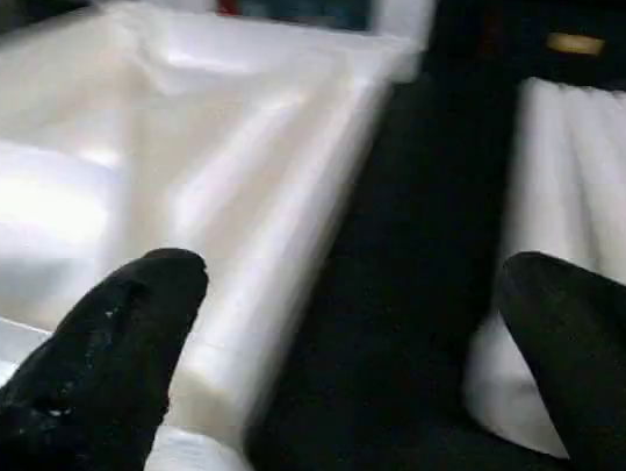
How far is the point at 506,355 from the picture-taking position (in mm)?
207

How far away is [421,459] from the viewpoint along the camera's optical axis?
0.618 ft

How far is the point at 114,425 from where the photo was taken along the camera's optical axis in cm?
6.5

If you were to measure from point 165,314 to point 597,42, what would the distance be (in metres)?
0.72

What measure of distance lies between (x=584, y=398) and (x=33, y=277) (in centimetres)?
24.8

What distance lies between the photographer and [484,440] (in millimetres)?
195

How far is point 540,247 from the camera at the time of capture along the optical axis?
9.76 inches

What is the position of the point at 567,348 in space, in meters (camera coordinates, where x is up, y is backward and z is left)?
(-0.019, -0.075, -0.042)

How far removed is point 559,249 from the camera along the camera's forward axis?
24.4cm

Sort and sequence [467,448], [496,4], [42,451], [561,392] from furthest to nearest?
[496,4]
[467,448]
[561,392]
[42,451]

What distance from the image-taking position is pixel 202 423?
16.6 centimetres

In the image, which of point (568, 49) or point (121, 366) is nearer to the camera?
point (121, 366)

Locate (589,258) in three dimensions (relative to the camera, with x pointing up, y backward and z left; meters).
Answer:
(-0.013, -0.252, -0.154)

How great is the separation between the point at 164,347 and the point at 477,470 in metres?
0.16

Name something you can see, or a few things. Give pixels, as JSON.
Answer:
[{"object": "legs", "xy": [596, 198]}]

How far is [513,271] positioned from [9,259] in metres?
0.26

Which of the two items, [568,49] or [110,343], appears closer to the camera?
[110,343]

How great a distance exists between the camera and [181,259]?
0.09 metres
